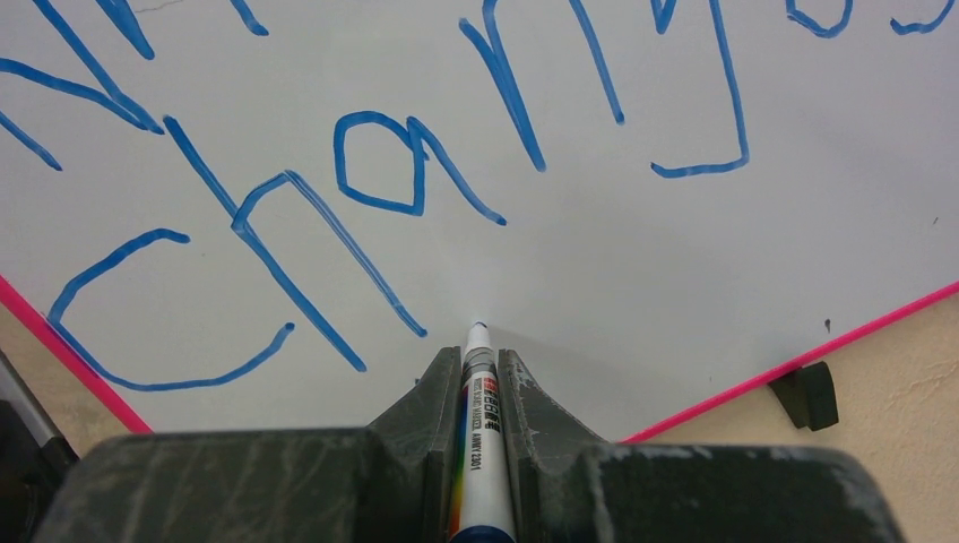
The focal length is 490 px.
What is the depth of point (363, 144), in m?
0.16
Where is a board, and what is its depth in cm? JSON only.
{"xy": [321, 180], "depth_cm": 16.0}
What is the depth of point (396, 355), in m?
0.19
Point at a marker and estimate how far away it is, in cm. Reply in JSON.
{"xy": [481, 502], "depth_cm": 6.1}
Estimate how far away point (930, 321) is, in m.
0.24
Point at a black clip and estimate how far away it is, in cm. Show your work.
Position in the image: (804, 389)
Edges: (797, 370), (817, 429)
Size in pixels = √((817 − 797)² + (429 − 370)²) = 62 px
Real size ≈ 2.9 cm
Depth = focal length × real size / size in pixels = 490 × 2.9 / 62 = 22.9 cm
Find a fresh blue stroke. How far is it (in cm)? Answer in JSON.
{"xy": [157, 234], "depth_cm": 15.7}
